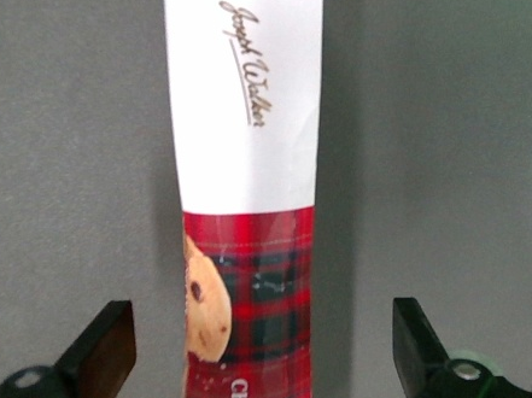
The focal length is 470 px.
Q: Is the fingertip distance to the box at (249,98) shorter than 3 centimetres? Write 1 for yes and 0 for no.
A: 0
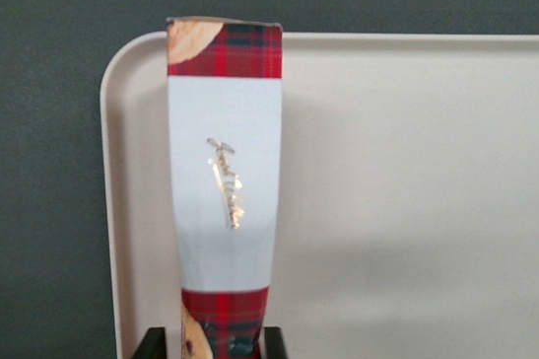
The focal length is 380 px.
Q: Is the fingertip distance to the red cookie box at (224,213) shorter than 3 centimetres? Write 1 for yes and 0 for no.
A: 0
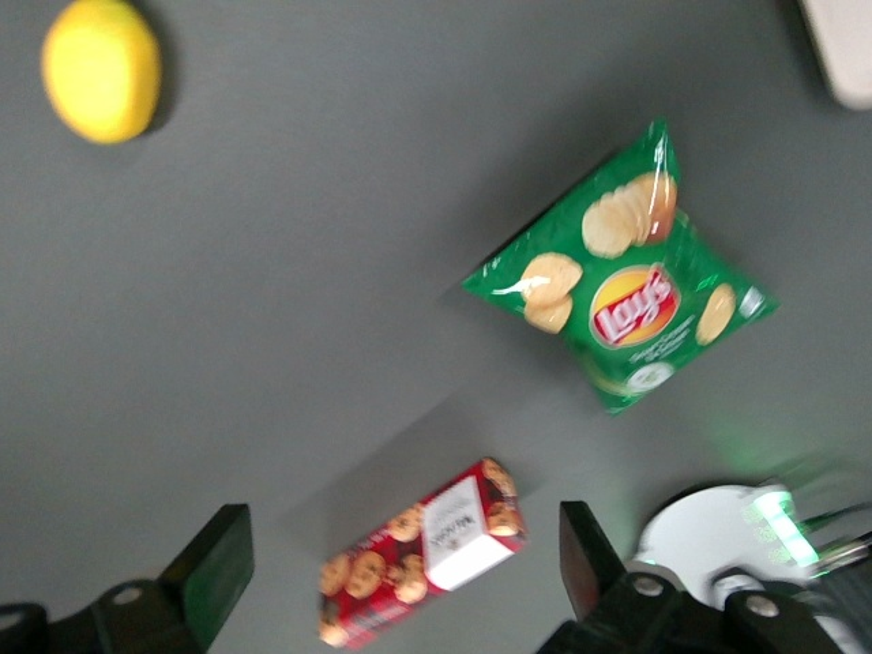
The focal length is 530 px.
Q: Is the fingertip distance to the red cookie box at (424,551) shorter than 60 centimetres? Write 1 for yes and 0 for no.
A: 1
